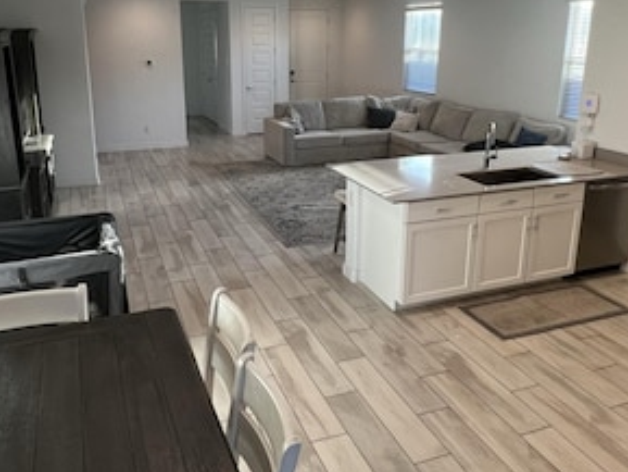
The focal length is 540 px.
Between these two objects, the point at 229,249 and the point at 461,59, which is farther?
the point at 461,59

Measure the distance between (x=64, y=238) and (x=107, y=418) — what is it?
6.57 feet

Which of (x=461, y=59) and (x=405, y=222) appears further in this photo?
(x=461, y=59)

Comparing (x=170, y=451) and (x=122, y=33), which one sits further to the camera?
(x=122, y=33)

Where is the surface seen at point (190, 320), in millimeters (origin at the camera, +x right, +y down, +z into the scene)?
(-835, 530, 3666)

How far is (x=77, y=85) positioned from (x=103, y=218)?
11.3 feet

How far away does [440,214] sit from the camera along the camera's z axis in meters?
3.58

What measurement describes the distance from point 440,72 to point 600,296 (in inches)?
191

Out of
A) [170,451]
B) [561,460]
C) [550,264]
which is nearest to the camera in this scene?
[170,451]

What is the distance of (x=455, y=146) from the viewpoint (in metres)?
6.84

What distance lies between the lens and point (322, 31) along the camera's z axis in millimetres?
10306

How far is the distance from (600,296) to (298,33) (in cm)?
783

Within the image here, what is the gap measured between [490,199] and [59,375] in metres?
2.90

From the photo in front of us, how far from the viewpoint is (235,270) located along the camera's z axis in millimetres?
4400

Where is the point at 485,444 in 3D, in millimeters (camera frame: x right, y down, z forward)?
(772, 921, 2669)

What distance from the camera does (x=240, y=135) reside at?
370 inches

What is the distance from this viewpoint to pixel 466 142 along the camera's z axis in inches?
269

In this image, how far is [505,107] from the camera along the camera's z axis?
688cm

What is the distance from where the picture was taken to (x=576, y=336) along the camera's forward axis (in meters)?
3.55

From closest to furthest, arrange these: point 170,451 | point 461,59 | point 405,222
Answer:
1. point 170,451
2. point 405,222
3. point 461,59

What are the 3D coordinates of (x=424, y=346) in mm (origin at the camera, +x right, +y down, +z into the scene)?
(654, 632, 3423)

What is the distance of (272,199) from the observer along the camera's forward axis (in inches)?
241

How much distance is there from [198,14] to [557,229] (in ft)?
28.2
